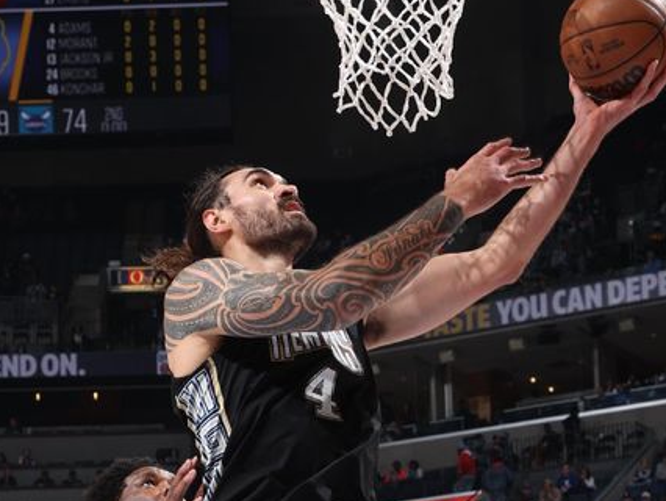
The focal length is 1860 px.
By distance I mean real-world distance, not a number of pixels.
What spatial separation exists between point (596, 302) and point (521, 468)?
10.9 feet

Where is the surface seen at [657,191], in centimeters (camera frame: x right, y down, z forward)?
(584, -105, 3386)

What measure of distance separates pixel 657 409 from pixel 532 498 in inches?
99.2

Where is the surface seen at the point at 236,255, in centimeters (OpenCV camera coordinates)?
(-24, 1, 459)

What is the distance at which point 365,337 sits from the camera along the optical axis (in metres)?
4.77

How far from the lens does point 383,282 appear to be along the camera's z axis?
4166 millimetres

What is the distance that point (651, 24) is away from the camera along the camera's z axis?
5.10m

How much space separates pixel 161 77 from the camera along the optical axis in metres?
30.8

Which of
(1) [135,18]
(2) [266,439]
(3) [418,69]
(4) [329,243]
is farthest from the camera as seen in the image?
(4) [329,243]

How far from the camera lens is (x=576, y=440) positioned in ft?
97.3

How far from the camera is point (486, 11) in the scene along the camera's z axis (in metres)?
37.8

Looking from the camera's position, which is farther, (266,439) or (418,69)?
(418,69)

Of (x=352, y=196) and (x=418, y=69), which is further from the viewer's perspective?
(x=352, y=196)

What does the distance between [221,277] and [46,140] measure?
26.8m

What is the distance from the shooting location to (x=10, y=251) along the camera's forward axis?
3824cm

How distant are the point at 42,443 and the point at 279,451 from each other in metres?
30.3

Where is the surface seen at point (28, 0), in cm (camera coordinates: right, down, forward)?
(-503, -413, 3065)

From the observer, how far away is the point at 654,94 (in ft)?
17.0

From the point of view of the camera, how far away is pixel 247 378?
431 centimetres

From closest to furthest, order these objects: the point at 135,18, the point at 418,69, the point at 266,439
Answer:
the point at 266,439 → the point at 418,69 → the point at 135,18

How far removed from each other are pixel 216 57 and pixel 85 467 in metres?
7.85

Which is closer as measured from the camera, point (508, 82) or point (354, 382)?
point (354, 382)

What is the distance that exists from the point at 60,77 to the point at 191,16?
2.43m
